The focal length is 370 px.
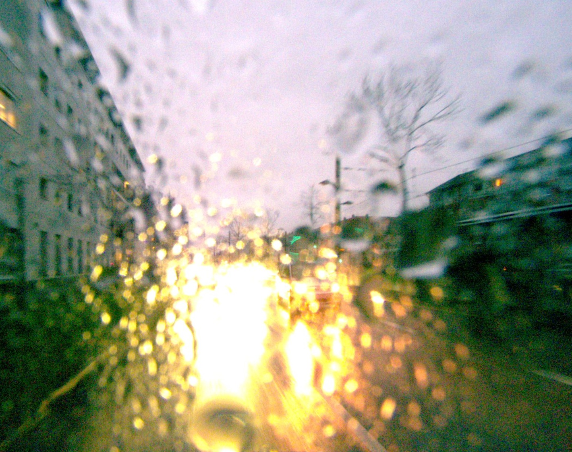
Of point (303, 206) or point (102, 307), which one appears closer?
point (102, 307)

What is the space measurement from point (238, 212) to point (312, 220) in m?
40.5

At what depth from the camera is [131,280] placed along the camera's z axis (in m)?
23.0

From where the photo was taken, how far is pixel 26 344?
5.29 metres

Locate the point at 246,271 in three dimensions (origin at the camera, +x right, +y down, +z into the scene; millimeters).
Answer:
(-3844, 4192, 33893)

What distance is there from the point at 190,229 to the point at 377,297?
17.1m

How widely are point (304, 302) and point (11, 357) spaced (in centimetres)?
945

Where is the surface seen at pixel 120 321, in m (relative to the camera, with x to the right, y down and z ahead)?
(-4.15, 2.37, 8.35)

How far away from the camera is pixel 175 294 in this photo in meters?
16.9

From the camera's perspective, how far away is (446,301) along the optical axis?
1387 cm

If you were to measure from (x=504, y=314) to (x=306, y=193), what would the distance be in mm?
19436

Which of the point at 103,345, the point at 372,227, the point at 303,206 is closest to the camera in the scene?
the point at 103,345

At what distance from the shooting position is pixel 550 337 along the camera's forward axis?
28.7ft

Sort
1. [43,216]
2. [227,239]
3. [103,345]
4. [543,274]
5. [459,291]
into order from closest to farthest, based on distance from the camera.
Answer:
1. [103,345]
2. [459,291]
3. [43,216]
4. [543,274]
5. [227,239]

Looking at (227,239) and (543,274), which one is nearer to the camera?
(543,274)

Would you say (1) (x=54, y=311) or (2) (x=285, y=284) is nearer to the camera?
(1) (x=54, y=311)

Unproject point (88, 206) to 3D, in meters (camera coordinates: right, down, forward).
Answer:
(-18.08, -2.00, 30.74)

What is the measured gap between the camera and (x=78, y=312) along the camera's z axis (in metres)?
8.68

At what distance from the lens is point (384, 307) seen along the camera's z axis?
43.5 ft

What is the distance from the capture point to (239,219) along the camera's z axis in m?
66.1

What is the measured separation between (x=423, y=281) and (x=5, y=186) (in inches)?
861

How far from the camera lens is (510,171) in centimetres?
5974

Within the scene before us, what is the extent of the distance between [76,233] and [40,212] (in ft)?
23.8
